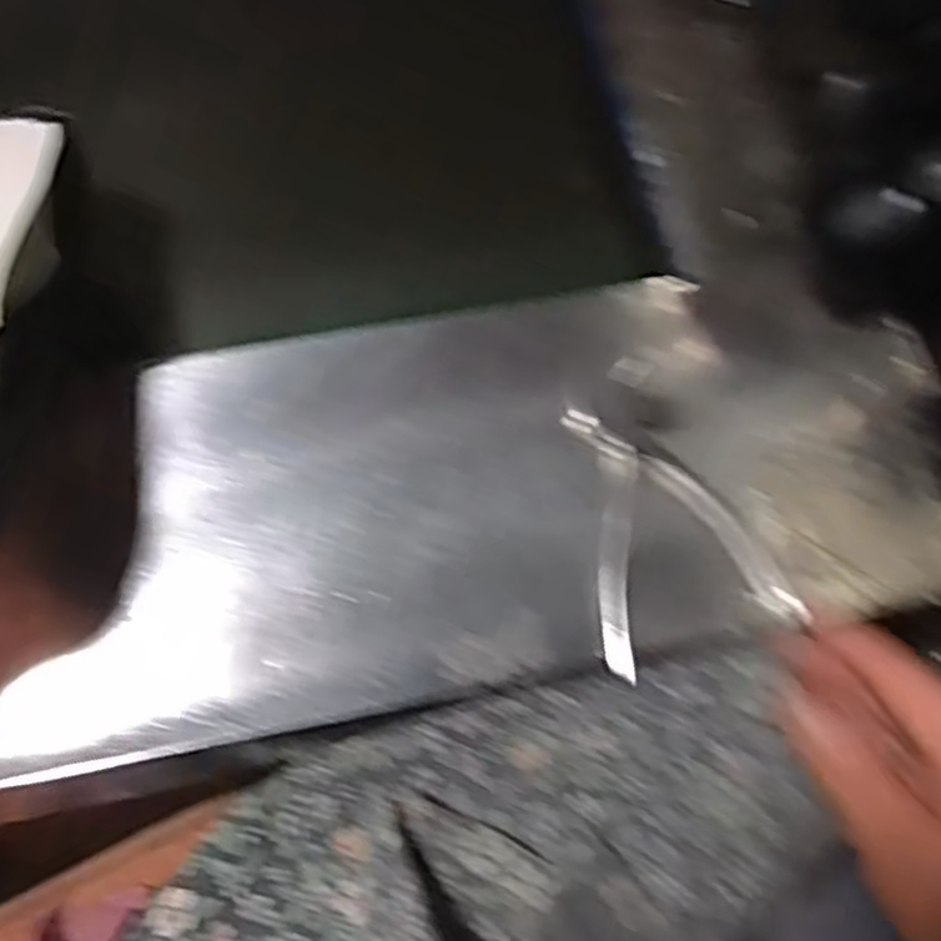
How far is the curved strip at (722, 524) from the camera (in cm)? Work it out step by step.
Opposite edges: (566, 408), (809, 621)
Actual size ≈ 19.1 cm
Size in the image = √((809 - 566)² + (621 - 408)²) = 323 px
Focal length ≈ 920 px
Distance from the camera = focal length × actual size / size in the image = 920 × 19.1 / 323 = 54.4 cm
